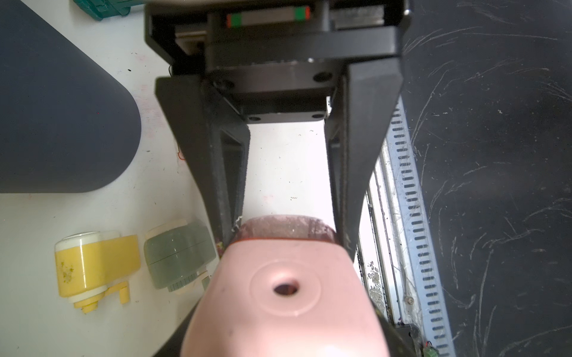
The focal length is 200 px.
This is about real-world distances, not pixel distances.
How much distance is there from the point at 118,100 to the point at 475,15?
23.80 inches

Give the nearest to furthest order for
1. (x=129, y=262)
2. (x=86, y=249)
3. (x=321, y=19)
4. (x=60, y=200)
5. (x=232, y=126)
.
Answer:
1. (x=321, y=19)
2. (x=232, y=126)
3. (x=86, y=249)
4. (x=129, y=262)
5. (x=60, y=200)

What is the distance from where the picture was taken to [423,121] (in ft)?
1.084

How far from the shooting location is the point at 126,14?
1.159 ft

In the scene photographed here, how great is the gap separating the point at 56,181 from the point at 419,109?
528 mm

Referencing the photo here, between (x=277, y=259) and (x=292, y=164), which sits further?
(x=292, y=164)

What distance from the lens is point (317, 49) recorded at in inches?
2.63

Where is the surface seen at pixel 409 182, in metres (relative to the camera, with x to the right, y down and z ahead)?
(0.198, 0.006, 0.319)

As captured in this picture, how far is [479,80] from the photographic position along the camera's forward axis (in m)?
0.338

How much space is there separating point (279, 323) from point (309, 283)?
1.5 centimetres

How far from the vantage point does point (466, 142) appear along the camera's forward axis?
12.80 inches

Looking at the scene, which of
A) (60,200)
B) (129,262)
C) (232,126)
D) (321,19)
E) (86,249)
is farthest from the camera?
(60,200)

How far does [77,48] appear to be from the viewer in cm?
23.7

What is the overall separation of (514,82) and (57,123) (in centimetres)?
65.0

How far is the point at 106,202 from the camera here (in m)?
0.318

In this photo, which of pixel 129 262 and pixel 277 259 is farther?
pixel 129 262

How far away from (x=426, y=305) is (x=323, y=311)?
0.344 meters

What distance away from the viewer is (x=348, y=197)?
8.7 cm

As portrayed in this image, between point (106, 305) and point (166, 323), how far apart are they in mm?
95

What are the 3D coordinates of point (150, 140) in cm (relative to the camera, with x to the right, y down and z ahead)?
(-22.3, -5.8, 33.0)

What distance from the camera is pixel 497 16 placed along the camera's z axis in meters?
0.352

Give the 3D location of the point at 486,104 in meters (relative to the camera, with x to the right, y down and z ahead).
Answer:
(0.336, -0.116, 0.333)

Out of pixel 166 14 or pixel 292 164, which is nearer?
pixel 166 14
